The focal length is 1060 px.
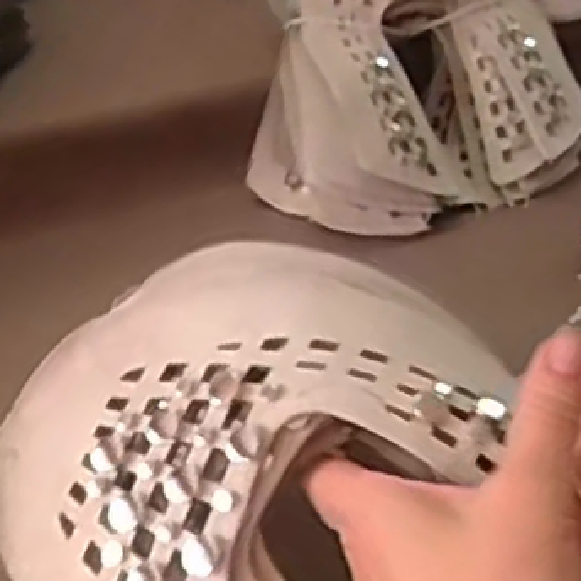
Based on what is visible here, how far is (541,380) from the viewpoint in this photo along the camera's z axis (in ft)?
1.092

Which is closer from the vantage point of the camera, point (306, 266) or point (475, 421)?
point (475, 421)

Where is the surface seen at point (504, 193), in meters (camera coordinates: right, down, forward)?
(0.147, -0.067, 0.720)

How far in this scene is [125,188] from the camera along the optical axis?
2.422ft

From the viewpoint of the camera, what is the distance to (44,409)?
39.8 centimetres

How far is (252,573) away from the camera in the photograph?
14.06 inches

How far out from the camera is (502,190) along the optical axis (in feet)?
2.363

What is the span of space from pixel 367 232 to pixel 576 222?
0.450ft

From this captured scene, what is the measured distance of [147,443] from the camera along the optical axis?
380 mm

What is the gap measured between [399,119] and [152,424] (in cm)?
36.9

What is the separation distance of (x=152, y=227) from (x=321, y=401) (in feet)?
1.244

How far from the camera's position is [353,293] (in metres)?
0.396

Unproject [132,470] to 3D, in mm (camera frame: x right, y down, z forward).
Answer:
(-54, 61, 379)

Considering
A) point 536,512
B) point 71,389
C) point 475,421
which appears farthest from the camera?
point 71,389

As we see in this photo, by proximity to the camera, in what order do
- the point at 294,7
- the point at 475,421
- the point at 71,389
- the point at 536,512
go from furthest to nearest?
the point at 294,7, the point at 71,389, the point at 475,421, the point at 536,512

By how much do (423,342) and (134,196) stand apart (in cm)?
39.1

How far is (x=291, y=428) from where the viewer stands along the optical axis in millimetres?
364

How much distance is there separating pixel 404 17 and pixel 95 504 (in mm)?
480

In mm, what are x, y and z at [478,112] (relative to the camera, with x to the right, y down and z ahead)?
(135, -128, 745)

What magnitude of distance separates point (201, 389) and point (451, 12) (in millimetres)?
461

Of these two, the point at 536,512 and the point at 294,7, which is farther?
the point at 294,7

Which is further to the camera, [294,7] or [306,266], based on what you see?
[294,7]

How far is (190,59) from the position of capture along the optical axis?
2.613 feet
